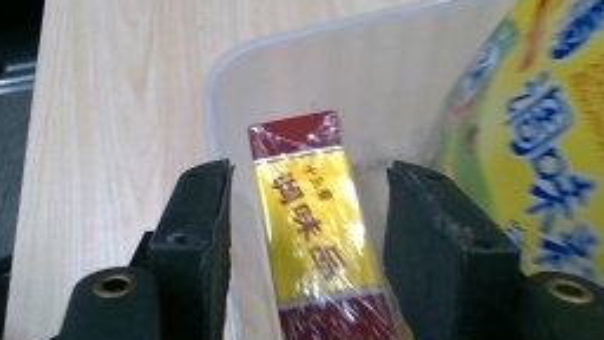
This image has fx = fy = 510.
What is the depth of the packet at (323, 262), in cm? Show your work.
Real size ≈ 2.2 cm
Endpoints: (272, 273), (374, 252)
Size in the image = √((374 − 272)² + (273 − 252)²) = 104 px
Distance = focal length × real size ÷ size in the image = 510 × 2.2 ÷ 104 = 10.8 cm
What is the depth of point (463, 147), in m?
0.158
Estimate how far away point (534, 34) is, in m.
0.142
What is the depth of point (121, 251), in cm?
25.6
